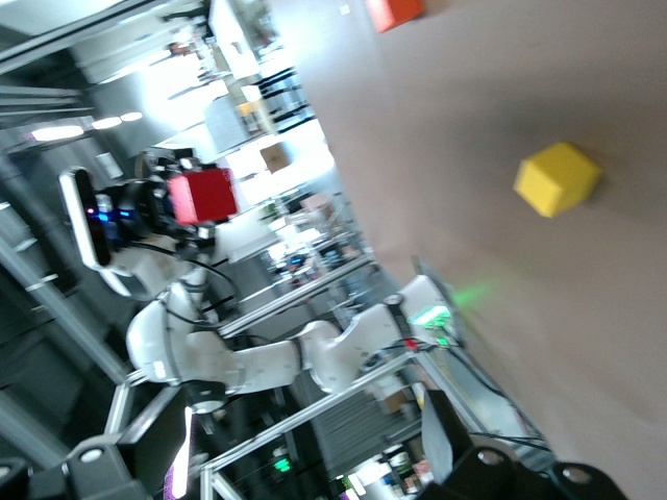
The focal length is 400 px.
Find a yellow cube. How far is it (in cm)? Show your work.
Location: (559, 176)
Edge pixels: (533, 155), (580, 201)
Apparent size = √((580 - 533)² + (201 - 155)²) = 66 px
Actual size ≈ 6.8 cm
Depth = focal length · actual size / apparent size = 400 · 6.8 / 66 = 41.2 cm
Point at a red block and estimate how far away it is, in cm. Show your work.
Location: (202, 195)
Edge pixels: (198, 172), (206, 221)
Apparent size = √((206 - 198)² + (221 - 172)²) = 50 px
Actual size ≈ 4.1 cm
Depth = focal length · actual size / apparent size = 400 · 4.1 / 50 = 32.8 cm
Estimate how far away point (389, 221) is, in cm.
120.3
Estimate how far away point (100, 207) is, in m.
0.43
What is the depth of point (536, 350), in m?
0.71
